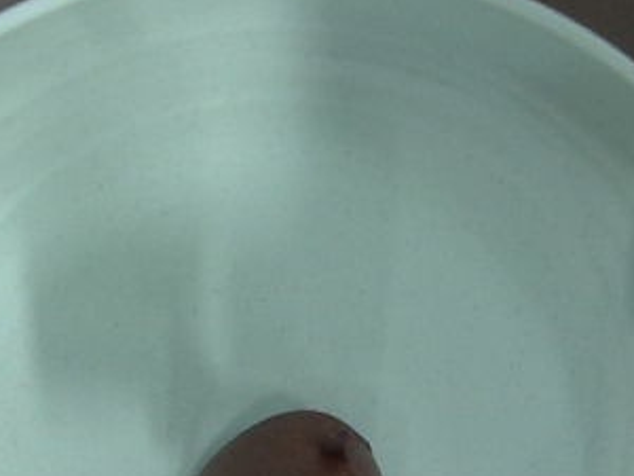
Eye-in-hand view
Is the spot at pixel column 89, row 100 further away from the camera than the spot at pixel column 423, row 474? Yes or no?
No
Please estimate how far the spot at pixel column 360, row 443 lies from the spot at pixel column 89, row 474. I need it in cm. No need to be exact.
5
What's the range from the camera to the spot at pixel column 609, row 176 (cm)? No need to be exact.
18
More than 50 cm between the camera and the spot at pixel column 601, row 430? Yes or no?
No
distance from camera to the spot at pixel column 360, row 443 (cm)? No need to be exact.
19
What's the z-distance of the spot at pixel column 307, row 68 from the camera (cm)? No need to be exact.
18
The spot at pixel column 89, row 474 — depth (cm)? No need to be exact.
20
